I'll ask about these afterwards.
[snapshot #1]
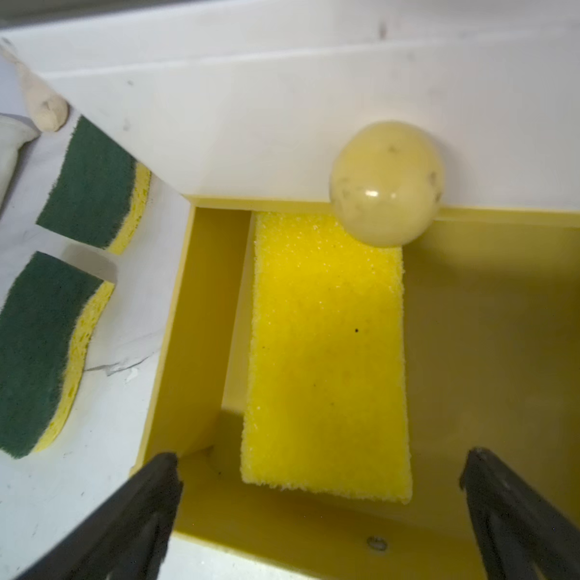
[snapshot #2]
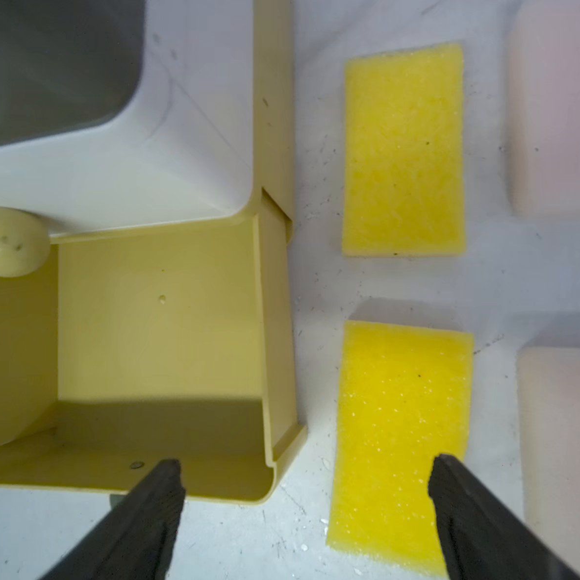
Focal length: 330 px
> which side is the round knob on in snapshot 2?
left
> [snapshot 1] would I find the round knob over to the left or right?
right
